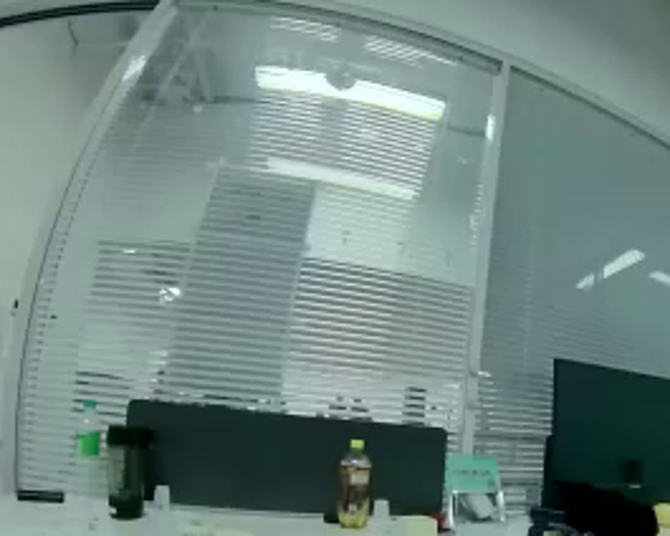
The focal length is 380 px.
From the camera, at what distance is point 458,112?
1.34 meters

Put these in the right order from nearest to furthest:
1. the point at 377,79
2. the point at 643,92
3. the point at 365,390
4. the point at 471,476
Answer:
the point at 471,476 < the point at 365,390 < the point at 377,79 < the point at 643,92

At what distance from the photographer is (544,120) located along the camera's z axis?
1.36 m

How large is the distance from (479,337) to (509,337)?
109 millimetres

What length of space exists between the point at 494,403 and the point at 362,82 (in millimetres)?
1140

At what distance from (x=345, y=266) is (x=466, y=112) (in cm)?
70.9

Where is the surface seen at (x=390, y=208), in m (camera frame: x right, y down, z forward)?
(0.157, -0.177, 1.202)

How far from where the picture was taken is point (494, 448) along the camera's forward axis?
0.91 metres

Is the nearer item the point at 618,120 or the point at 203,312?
the point at 203,312

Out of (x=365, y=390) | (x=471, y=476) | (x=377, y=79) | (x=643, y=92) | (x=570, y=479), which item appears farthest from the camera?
(x=643, y=92)

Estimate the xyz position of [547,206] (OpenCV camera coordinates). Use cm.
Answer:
(68.5, -25.3, 121.8)

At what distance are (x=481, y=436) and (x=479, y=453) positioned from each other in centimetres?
5.2

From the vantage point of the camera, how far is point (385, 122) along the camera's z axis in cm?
132.0

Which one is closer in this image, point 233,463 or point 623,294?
point 233,463

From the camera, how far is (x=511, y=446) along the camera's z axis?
2.995ft

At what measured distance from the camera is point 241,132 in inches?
51.43

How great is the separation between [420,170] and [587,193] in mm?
620

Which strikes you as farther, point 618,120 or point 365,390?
point 618,120

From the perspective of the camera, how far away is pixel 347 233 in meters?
1.17

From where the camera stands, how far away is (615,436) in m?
0.76

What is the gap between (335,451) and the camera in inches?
34.76

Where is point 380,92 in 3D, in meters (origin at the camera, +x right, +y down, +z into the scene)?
(0.116, -0.593, 1.366)

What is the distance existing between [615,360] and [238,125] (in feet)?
4.70
